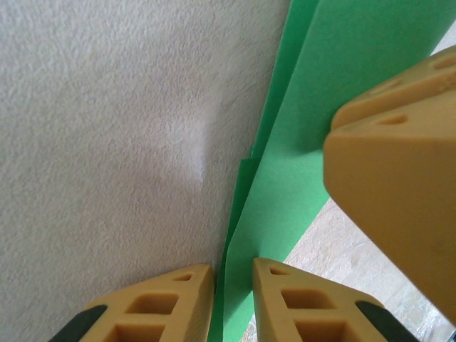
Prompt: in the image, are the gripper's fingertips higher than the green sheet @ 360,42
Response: No

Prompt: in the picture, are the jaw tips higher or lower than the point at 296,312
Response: Higher

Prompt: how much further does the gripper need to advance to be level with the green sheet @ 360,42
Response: ~0.6 centimeters

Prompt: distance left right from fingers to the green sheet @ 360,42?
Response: Right 3.3 centimeters

